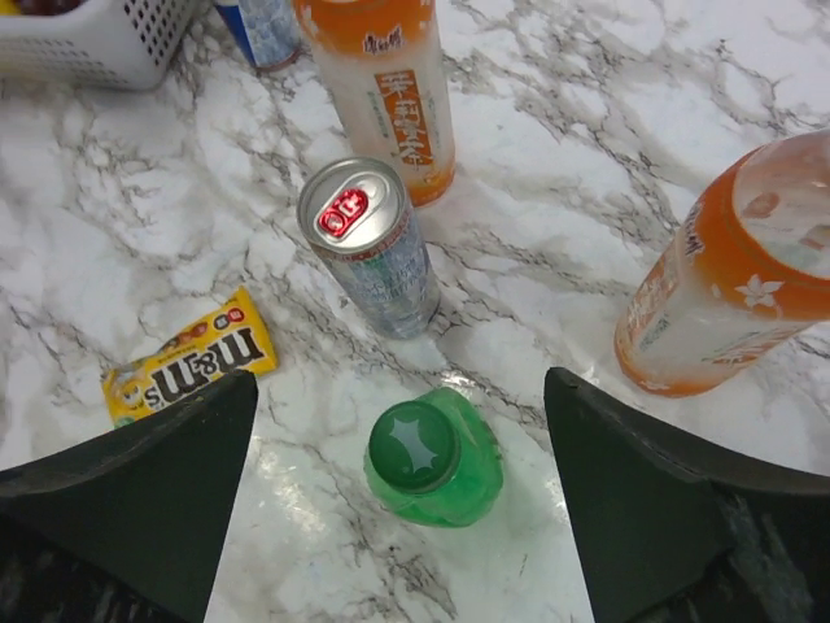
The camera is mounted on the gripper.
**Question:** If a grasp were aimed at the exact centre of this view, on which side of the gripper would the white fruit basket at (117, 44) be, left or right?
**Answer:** left

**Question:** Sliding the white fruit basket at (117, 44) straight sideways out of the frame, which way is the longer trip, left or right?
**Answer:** right

